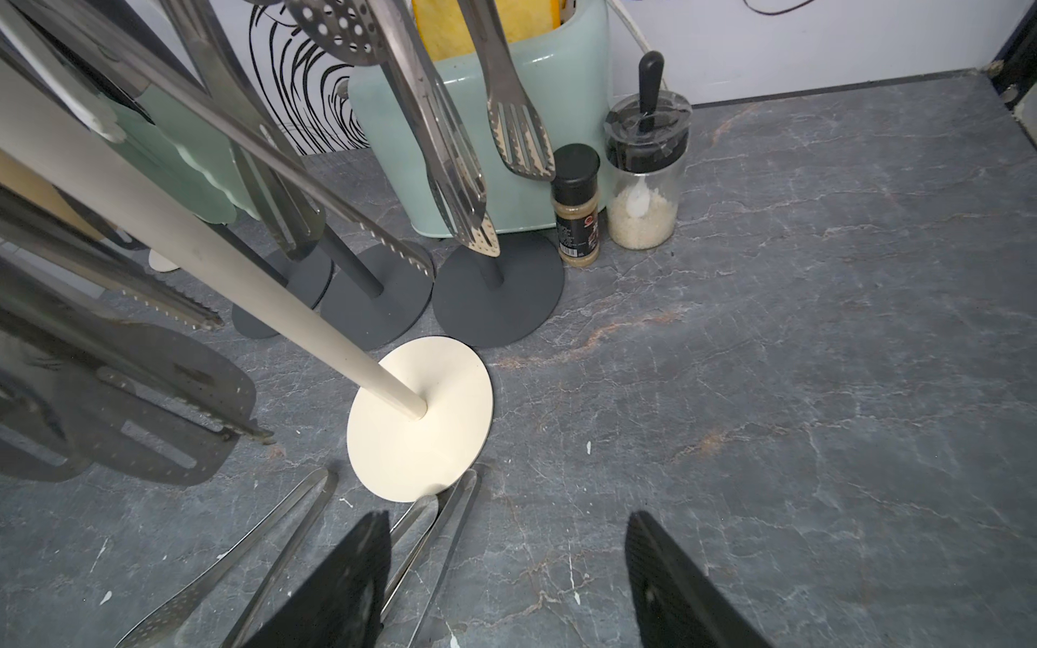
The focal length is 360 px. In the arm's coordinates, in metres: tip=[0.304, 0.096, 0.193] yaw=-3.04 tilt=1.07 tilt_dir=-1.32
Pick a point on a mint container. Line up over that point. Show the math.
Mint container: pixel (583, 92)
Where the gripper would land: (580, 561)
Offset right in the image ≈ 0.043 m
Offset up in the image ≈ 0.277 m
Image right, in the arm's axes = (cos(yaw), sin(yaw)) = (cos(-3.04), sin(-3.04)) = (-0.995, -0.101)
Image up, in the arm's axes = (-sin(yaw), cos(yaw)) = (0.101, -0.995)
Move = offset right × image right + offset up × image up = 0.043 × (-0.995, -0.101) + 0.277 × (0.101, -0.995) = (-0.015, -0.280) m
Goal = tip + move = (0.304, 0.096) + (-0.015, -0.280) = (0.289, -0.184) m
Distance to move = √((-0.015)² + (-0.280)²) = 0.280 m
Already lined up (within 0.02 m)? 0.280 ≥ 0.02, so no
